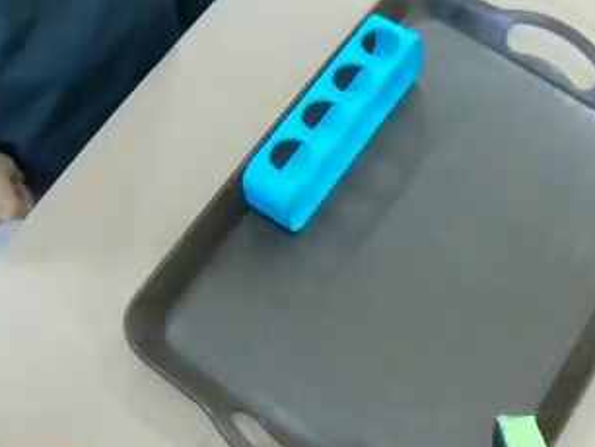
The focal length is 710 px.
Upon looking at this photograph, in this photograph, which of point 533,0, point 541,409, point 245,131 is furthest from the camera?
point 533,0

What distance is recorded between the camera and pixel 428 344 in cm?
47.8

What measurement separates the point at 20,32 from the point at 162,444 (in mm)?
357

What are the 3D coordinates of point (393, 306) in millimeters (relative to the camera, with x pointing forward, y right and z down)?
(489, 68, 57)

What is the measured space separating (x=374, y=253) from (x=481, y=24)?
8.89 inches

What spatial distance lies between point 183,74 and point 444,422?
344 mm

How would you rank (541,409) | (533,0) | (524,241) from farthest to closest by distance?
(533,0), (524,241), (541,409)

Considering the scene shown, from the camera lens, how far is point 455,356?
47.4 cm

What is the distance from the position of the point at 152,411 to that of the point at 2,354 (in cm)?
12.6

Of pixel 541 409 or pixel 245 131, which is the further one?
pixel 245 131

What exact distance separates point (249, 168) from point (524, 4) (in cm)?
31.0

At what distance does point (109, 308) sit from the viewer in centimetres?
50.1

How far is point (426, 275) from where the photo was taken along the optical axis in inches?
19.57

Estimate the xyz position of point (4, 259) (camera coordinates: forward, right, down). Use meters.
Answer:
(0.519, -0.228, 0.027)

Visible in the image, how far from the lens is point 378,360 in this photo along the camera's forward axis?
0.475 metres

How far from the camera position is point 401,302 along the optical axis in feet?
1.607

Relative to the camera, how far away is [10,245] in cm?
52.4

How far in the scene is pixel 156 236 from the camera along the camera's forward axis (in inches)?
20.54

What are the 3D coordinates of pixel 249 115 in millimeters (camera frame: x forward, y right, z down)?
(558, -37, -86)

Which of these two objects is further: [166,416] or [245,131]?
[245,131]

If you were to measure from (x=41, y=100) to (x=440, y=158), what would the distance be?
361 millimetres

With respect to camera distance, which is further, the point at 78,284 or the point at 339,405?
the point at 78,284

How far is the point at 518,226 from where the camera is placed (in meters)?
0.509
